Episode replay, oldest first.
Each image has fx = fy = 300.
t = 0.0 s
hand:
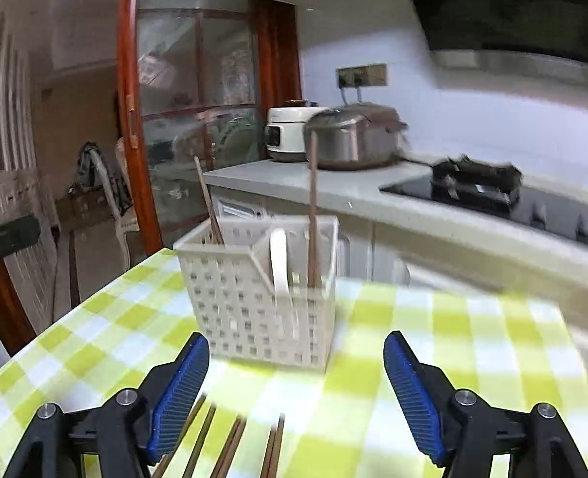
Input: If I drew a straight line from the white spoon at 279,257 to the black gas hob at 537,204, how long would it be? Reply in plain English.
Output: Around 48.3 cm.
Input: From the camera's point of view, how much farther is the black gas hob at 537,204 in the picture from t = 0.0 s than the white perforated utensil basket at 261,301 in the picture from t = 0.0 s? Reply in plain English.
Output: The gap is 13.9 cm.
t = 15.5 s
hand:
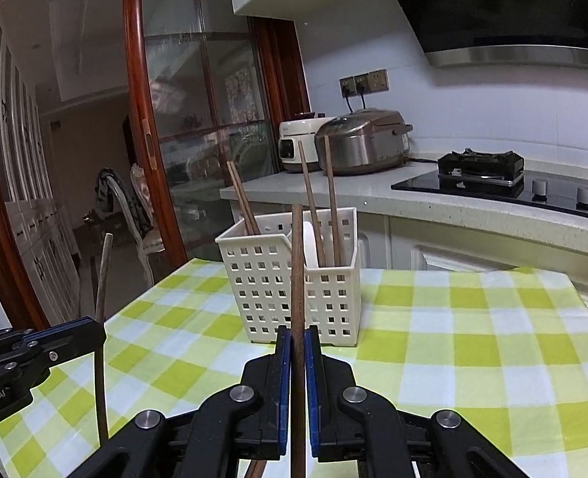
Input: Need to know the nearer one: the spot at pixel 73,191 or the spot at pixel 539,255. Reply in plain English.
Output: Should be the spot at pixel 539,255.
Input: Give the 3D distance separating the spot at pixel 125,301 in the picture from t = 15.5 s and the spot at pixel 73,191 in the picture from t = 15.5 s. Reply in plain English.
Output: That's roughly 337.9 cm.
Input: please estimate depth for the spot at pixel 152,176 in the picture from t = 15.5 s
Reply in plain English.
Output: About 113.7 cm.
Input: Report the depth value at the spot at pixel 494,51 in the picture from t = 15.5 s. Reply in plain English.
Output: Roughly 64.5 cm from the viewpoint.
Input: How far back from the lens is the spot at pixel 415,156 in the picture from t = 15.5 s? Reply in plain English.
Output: 110.0 cm from the camera.
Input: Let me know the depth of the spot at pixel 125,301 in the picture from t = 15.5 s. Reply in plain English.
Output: Close to 227.9 cm.
